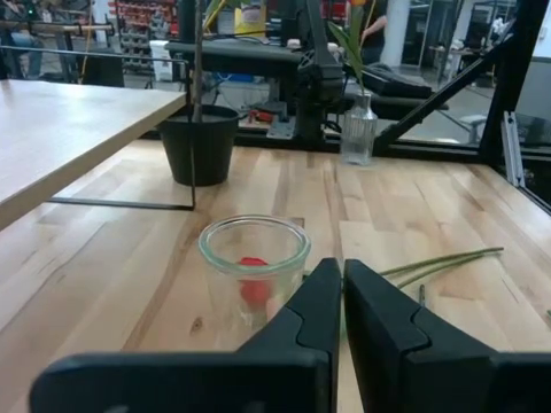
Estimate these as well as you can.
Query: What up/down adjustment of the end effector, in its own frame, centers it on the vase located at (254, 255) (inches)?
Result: 0.9 in down
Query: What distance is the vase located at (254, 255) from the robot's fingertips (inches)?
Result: 2.8 in
